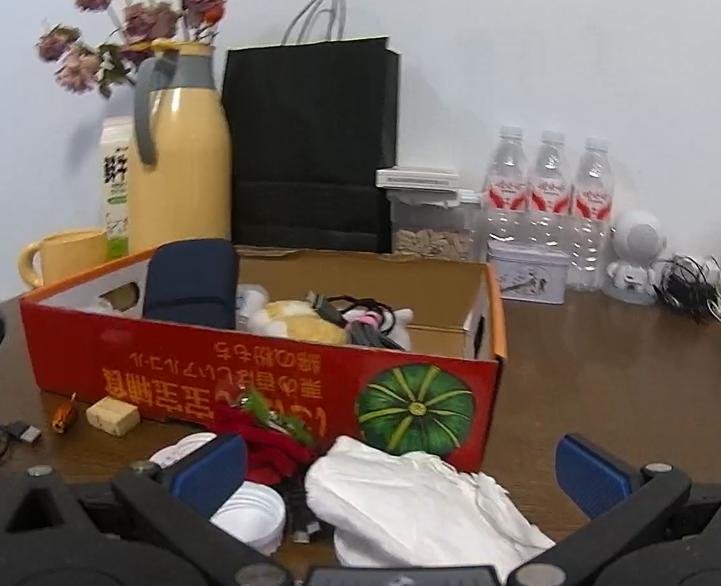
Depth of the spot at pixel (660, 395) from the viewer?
324 millimeters.
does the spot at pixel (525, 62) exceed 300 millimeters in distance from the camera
Yes.
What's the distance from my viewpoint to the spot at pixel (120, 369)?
265 millimeters.
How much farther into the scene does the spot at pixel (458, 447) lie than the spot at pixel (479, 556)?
83 millimeters.
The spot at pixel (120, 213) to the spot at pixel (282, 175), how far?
253 millimeters.
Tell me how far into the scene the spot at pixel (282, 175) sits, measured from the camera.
635 millimeters.
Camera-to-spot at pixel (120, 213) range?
640 millimeters.
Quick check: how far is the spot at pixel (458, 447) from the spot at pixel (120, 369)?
204 millimeters.
